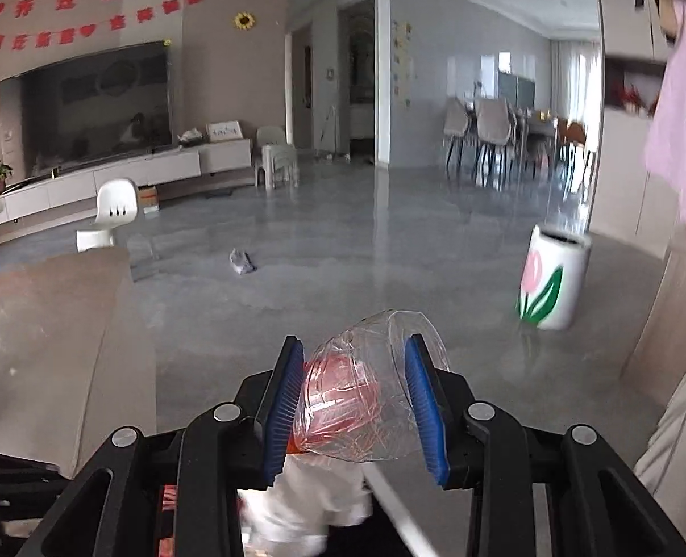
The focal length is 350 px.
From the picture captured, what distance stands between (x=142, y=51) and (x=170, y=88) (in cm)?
43.4

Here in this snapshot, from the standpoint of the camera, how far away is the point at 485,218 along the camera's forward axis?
2147 mm

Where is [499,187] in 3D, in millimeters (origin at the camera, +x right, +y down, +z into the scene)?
(1529, -879, 3086)

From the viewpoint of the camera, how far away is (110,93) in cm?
202.3

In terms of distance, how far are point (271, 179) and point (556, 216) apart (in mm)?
2344

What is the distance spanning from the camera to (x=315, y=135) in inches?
177.63

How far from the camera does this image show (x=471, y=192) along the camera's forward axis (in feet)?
9.274

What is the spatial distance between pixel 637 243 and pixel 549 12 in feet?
12.989

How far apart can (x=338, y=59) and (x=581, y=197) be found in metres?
3.370

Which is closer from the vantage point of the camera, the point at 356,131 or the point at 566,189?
the point at 566,189

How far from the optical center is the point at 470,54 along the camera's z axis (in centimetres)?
355.5

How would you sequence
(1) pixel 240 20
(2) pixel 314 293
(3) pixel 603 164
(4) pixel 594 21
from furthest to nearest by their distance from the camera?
(4) pixel 594 21, (1) pixel 240 20, (3) pixel 603 164, (2) pixel 314 293

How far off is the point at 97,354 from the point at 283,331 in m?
0.783

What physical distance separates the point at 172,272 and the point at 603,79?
8.936 ft

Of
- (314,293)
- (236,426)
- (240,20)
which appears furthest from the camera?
(240,20)

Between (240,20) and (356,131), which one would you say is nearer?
(240,20)

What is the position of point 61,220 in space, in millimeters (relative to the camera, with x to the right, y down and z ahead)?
(-2336, -444, 2164)

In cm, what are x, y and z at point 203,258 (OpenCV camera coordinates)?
(-68.0, -9.5, 160.4)

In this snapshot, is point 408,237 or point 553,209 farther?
point 553,209

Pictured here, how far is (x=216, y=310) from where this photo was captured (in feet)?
3.902

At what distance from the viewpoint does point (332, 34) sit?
12.292 ft

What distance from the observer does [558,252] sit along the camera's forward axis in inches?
36.20

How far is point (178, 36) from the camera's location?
2.167 meters
